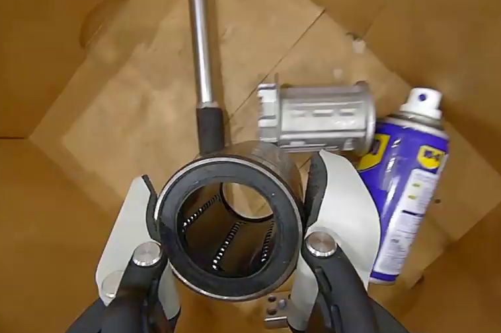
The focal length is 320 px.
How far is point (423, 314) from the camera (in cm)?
20.6
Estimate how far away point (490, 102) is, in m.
0.153
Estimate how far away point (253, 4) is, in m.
0.220
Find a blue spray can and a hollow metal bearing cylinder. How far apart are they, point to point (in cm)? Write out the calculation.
Blue spray can: at (402, 165), depth ~ 17.4 cm
Hollow metal bearing cylinder: at (302, 120), depth ~ 18.6 cm
Difference in the image plane ~ 6.1 cm
Depth difference = 18.6 - 17.4 = 1.2 cm
Straight-line distance = sqrt(difference in the image plane**2 + depth difference**2) = sqrt(6.1**2 + 1.2**2) = 6.2 cm
